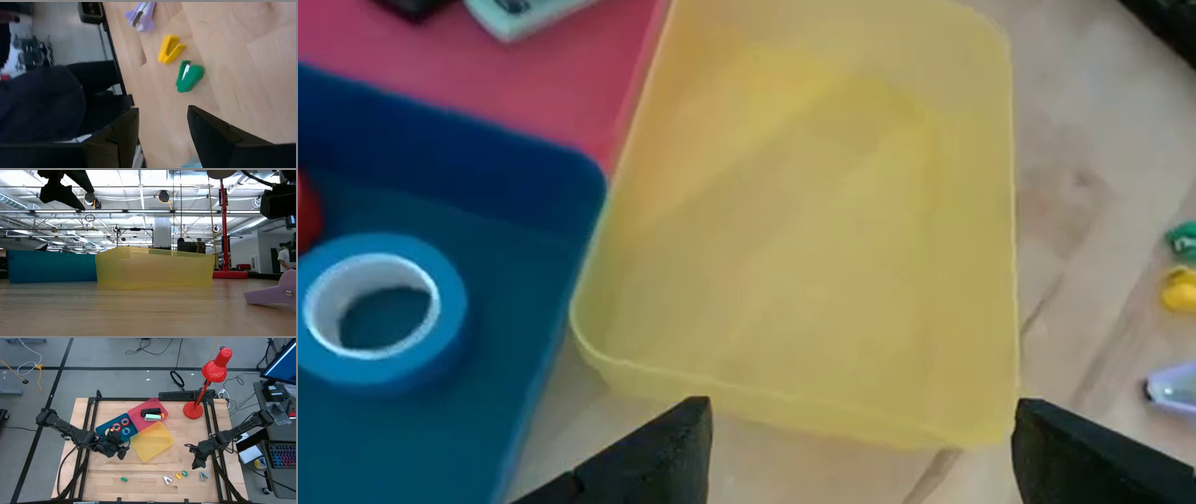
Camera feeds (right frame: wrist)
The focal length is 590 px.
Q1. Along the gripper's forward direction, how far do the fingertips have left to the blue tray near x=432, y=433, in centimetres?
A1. 10.9cm.

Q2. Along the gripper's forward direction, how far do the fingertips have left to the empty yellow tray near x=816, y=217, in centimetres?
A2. 23.9cm.

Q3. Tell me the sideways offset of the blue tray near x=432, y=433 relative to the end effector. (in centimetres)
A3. 16.0cm left.

